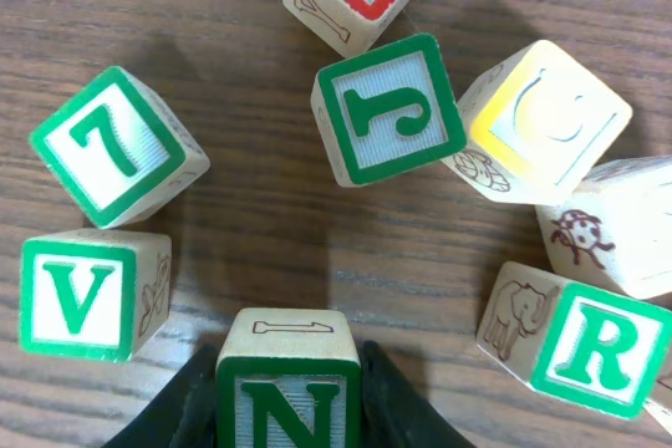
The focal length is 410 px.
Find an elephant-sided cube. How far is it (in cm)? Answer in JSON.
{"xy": [578, 337], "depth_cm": 10.1}
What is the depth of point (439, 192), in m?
0.13
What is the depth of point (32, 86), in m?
0.13
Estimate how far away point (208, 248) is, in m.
0.13
